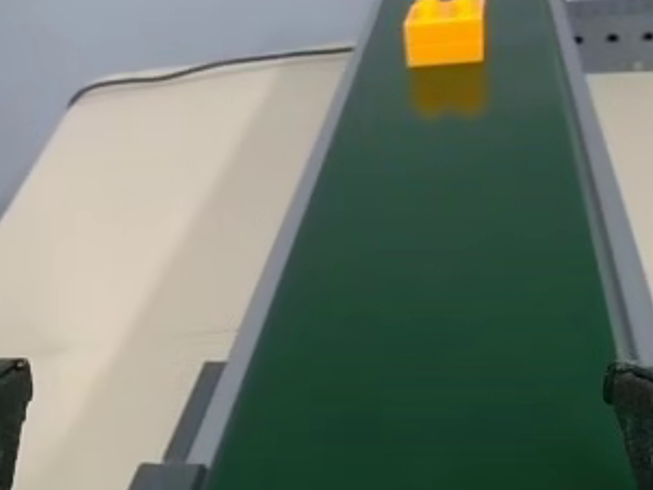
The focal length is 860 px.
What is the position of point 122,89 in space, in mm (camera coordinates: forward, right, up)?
(665, -158, 120)

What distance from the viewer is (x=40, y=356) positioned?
0.366 metres

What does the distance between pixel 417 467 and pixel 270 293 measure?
73 millimetres

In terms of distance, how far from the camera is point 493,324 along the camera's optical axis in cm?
18.6

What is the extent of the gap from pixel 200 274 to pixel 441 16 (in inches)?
6.22

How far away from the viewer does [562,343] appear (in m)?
0.177

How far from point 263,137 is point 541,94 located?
0.832 ft

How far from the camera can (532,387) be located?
0.540 feet

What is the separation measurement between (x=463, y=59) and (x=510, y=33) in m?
0.038

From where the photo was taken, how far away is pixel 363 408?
0.168 metres

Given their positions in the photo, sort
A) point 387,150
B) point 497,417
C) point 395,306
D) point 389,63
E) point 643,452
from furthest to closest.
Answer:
point 389,63 > point 387,150 > point 395,306 > point 497,417 > point 643,452

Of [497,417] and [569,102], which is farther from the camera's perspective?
[569,102]

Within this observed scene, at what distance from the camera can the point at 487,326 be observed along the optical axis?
0.186 meters

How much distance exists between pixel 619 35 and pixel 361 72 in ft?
0.774

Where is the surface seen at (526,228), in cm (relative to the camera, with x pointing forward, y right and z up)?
(22.2, 4.9, 0.4)

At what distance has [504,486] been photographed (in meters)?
0.141

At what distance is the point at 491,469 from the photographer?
0.145 meters

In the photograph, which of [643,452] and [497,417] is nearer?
[643,452]

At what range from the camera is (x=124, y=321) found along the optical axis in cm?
38.2

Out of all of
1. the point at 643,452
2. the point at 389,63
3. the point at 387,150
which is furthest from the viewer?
the point at 389,63

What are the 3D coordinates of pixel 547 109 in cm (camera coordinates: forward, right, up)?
(29.0, 7.0, 4.3)

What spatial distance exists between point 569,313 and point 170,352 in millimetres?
208

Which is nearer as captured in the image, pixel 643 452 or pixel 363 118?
pixel 643 452
